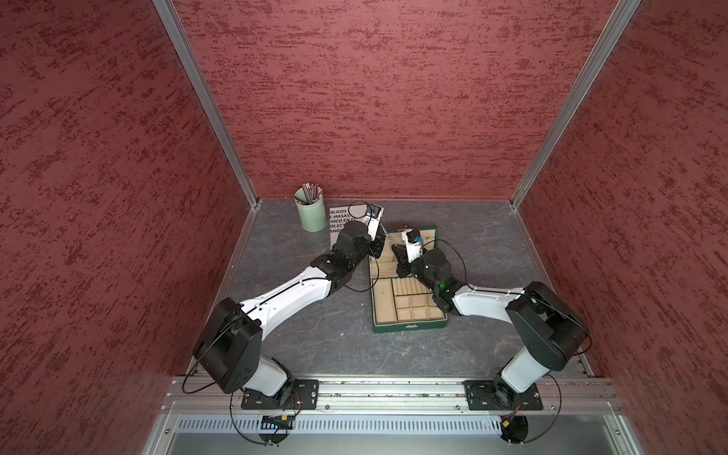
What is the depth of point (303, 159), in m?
1.097
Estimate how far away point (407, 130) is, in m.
1.001
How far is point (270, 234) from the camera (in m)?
1.117
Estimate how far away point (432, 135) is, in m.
1.016
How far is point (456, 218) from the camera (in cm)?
118.0
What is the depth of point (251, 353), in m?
0.436
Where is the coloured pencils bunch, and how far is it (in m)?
(311, 193), 1.063 m
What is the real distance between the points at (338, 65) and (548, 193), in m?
0.890
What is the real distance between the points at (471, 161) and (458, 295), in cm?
65.4
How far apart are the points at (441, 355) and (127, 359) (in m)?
0.798
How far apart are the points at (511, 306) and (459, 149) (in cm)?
72.4
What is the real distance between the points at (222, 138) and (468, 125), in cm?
89.2
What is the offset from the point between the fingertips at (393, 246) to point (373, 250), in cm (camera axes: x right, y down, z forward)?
-6.6, 0.1, -13.5
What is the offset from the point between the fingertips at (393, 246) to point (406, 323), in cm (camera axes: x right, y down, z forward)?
3.5, 22.7, -5.7
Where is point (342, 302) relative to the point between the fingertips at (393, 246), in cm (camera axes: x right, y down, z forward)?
-16.9, 19.3, 4.4
